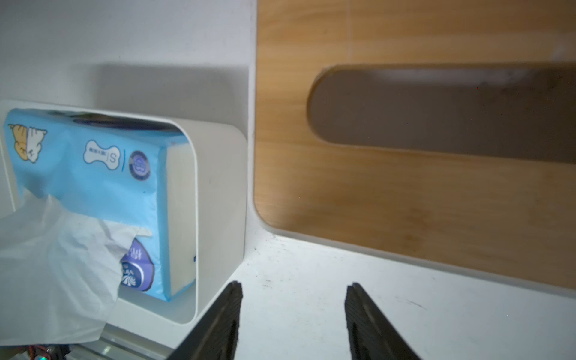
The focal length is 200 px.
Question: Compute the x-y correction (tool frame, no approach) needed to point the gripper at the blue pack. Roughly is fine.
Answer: Left 112 mm / up 46 mm.

